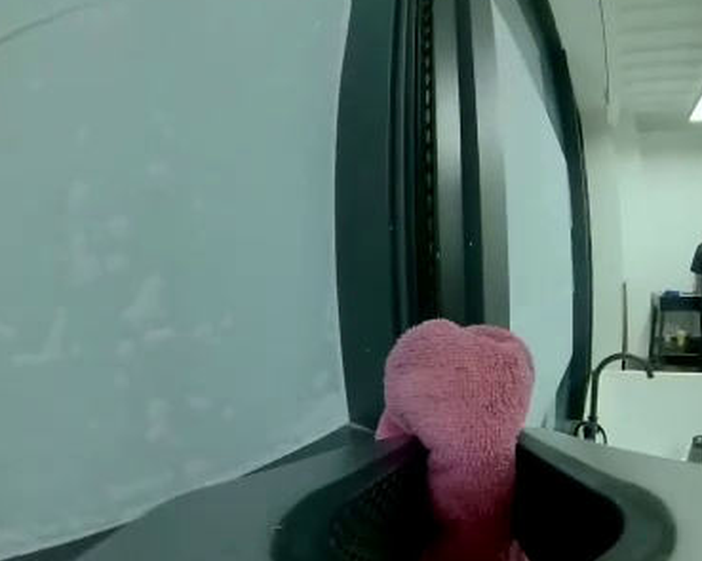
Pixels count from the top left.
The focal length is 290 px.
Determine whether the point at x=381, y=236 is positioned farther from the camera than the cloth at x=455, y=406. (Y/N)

Y

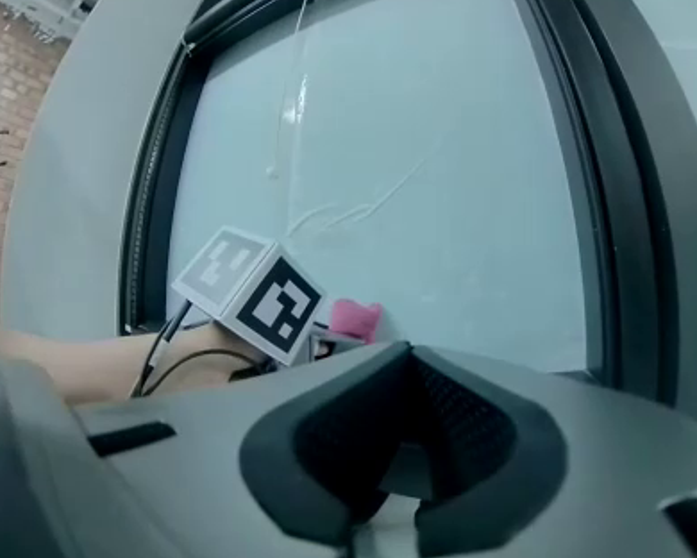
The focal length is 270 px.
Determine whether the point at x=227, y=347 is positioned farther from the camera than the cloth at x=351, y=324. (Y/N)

N

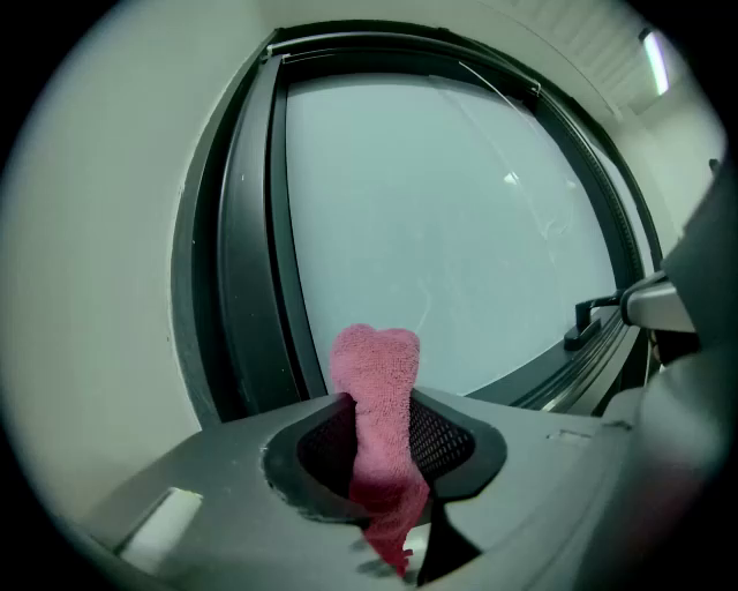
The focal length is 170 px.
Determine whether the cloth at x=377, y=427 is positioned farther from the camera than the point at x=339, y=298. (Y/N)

N

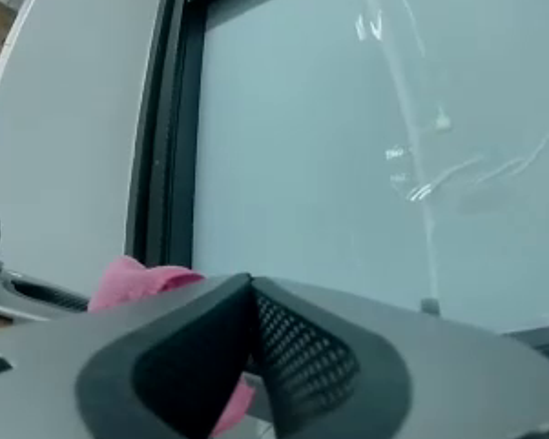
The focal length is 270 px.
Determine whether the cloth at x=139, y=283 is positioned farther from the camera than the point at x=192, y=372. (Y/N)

Y

